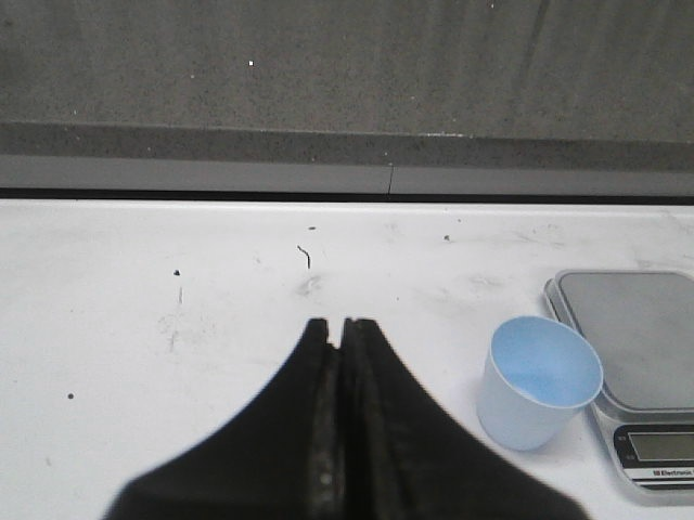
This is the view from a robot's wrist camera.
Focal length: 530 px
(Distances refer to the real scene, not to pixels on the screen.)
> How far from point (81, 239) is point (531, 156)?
0.477 m
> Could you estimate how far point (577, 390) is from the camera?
0.385 m
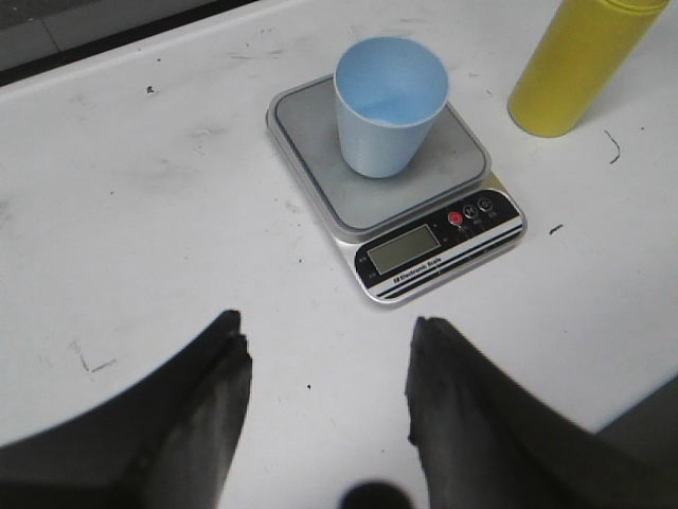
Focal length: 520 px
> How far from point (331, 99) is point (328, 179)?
0.077 m
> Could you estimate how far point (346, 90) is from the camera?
0.358 m
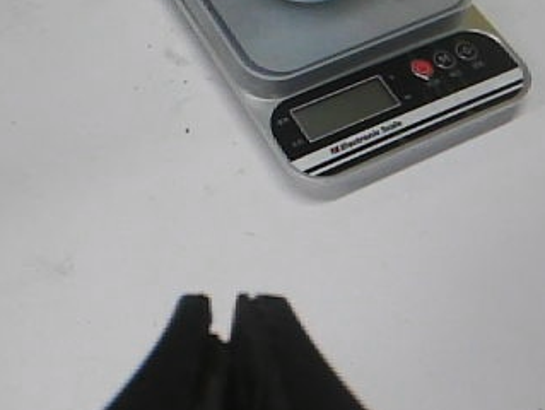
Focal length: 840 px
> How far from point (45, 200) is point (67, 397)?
0.096 m
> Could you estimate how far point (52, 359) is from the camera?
0.360 m
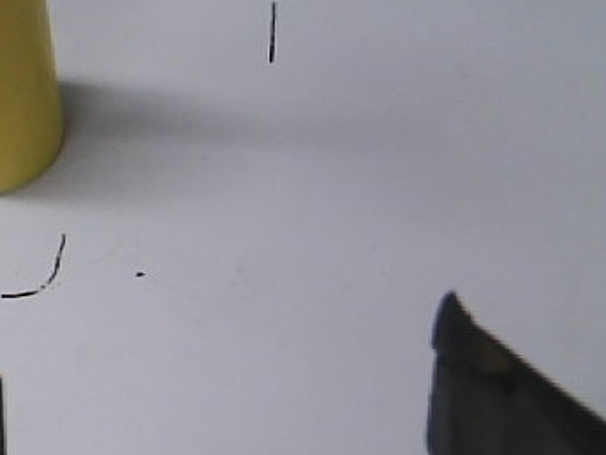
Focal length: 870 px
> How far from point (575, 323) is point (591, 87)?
0.126 m
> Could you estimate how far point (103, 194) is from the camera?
0.370 m
